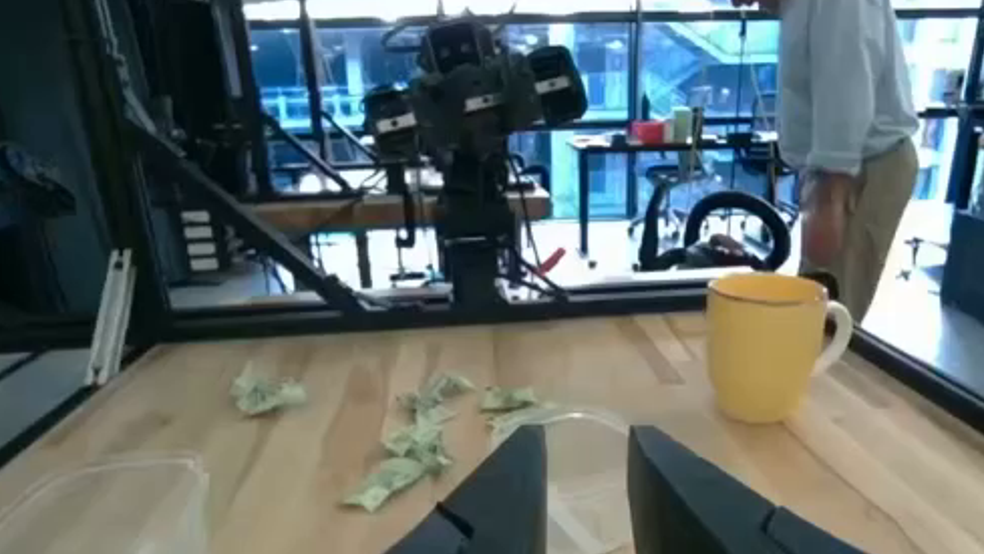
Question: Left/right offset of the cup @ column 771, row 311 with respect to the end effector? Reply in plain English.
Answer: I need to move sideways to line up with the cup @ column 771, row 311, and the move is 15.5 centimetres to the right.

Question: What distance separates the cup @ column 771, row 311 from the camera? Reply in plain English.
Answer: In camera coordinates, the cup @ column 771, row 311 has a depth of 46.0 centimetres.

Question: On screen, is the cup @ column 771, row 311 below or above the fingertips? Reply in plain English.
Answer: In the image, the cup @ column 771, row 311 is above the fingertips.

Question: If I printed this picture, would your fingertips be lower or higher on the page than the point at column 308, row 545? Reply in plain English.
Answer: The fingertips are higher in the picture.

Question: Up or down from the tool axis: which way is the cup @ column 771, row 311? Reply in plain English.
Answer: To aim directly at the cup @ column 771, row 311, the end effector must shift, in its own frame, down.

